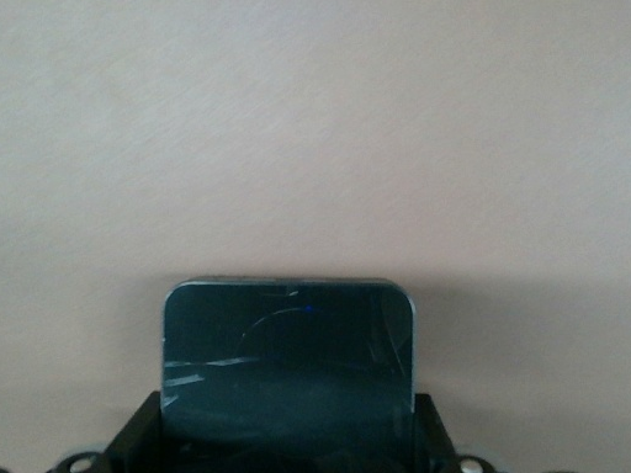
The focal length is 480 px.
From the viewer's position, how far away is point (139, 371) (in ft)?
0.548

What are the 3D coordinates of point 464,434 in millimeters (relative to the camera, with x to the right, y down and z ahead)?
(54, 72, 172)

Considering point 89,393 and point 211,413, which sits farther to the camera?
point 89,393

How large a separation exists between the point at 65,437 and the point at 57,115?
11.2 cm

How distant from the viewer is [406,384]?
135mm

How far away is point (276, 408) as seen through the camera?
0.451ft

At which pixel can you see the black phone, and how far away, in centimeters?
[286, 373], 13.7 centimeters

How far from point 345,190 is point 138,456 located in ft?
0.333

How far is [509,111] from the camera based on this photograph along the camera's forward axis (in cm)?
16.5

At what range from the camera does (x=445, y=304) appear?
0.169 meters

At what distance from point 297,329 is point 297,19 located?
0.104m

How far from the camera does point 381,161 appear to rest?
165 millimetres

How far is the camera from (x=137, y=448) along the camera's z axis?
12.2cm

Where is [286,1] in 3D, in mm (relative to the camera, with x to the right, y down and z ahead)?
(-10, -80, 162)

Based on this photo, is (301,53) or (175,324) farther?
(301,53)

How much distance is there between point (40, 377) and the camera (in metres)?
0.167

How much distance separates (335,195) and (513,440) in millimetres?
111
